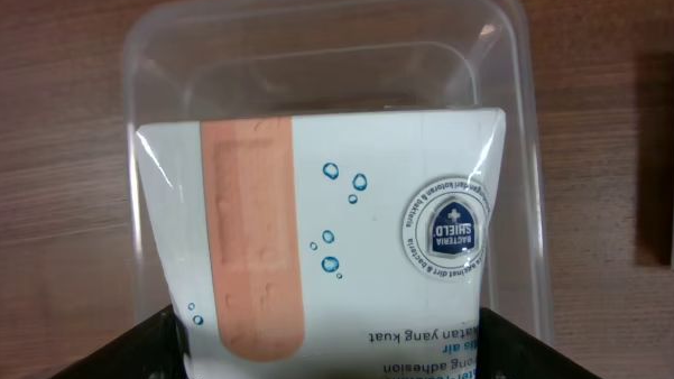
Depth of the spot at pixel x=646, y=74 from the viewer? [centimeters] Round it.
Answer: 21
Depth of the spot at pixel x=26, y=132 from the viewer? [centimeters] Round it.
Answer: 23
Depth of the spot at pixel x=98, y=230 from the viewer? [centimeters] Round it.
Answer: 23
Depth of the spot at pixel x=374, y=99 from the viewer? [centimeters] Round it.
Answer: 22
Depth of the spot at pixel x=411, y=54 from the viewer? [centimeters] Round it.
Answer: 22
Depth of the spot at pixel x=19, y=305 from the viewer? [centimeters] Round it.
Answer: 23
